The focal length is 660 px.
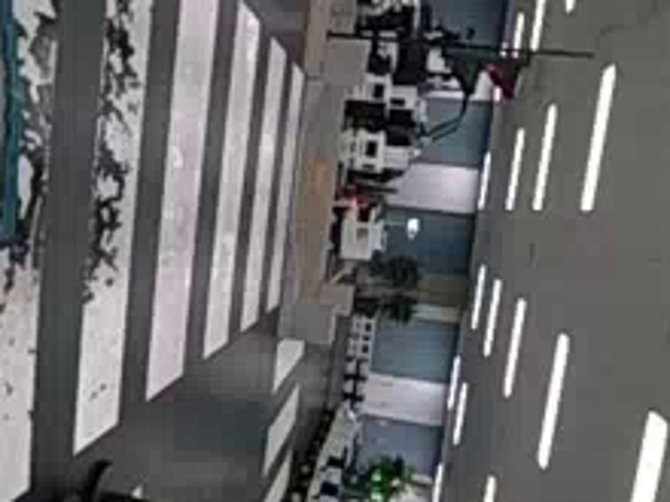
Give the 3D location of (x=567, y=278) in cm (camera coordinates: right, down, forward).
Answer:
(212.6, 26.5, 651.8)

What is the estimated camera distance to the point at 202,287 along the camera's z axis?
395.6cm

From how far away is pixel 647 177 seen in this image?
483.4 cm

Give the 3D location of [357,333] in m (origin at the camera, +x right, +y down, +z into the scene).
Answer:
(0.456, 1.851, 14.968)

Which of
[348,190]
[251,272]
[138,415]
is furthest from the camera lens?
[348,190]

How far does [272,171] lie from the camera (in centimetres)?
550.6

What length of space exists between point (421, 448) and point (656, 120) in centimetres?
1122.6

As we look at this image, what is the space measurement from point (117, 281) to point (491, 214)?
1076.4cm

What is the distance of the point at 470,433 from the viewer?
36.051ft

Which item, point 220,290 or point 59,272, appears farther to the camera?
point 220,290

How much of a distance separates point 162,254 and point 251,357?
8.440 ft

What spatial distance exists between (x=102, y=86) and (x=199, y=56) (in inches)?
43.20

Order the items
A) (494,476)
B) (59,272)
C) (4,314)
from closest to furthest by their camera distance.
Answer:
(4,314) → (59,272) → (494,476)

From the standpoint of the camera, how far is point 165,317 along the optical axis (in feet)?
11.038

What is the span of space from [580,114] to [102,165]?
5757 mm

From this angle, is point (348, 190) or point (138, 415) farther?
point (348, 190)

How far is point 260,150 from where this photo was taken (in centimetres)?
493.4

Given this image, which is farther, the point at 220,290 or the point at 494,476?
the point at 494,476

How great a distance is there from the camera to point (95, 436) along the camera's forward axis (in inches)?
105.22

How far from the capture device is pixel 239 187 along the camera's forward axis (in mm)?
4476

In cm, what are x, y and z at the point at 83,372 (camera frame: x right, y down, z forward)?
(-99.2, 48.2, 248.0)

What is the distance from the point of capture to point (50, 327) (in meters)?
2.191

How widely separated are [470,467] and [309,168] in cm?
587.9
